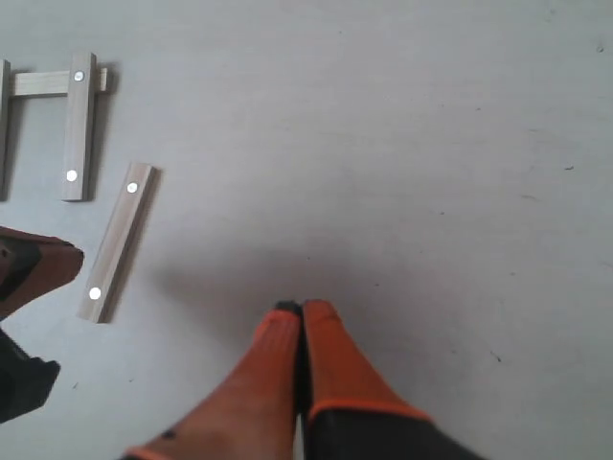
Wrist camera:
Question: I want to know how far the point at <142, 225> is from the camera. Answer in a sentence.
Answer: From the lens, the point at <142, 225> is about 32.9 centimetres away.

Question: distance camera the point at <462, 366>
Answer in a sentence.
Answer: Looking through the camera, the point at <462, 366> is about 26.6 centimetres away.

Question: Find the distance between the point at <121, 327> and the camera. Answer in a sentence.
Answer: The point at <121, 327> sits 31.5 centimetres from the camera.

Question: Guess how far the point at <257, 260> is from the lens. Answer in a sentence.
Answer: Measured from the camera, the point at <257, 260> is 30.6 centimetres away.

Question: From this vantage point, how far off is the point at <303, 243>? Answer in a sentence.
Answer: The estimated depth of the point at <303, 243> from the camera is 30.2 centimetres.

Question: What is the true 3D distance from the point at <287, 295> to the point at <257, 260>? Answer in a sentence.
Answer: The straight-line distance between the point at <287, 295> and the point at <257, 260> is 3.1 centimetres.

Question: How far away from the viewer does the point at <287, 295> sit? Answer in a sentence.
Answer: The distance between the lens and the point at <287, 295> is 29.6 centimetres.

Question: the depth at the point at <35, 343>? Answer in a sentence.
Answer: The camera is separated from the point at <35, 343> by 32.5 centimetres.

